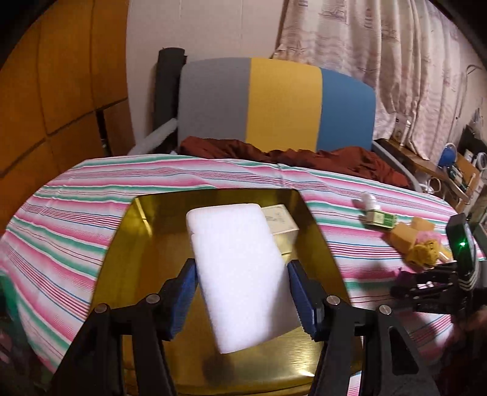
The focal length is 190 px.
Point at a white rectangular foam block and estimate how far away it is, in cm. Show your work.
Location: (240, 271)
Edge pixels: (199, 284), (283, 260)
Span in pixels = sqrt((283 - 199)^2 + (284 - 260)^2) = 87 px
Real span: about 5.5 cm
Depth = focal length * real span / span in pixels = 190 * 5.5 / 87 = 12.0 cm
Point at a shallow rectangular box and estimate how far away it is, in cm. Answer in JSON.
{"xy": [146, 244], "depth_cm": 26.8}
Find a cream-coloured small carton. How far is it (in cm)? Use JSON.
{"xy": [282, 227], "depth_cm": 23.1}
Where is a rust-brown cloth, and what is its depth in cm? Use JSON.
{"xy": [304, 155], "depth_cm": 47.4}
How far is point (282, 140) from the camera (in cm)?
90.3
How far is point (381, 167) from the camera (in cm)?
62.7
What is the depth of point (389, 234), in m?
0.302
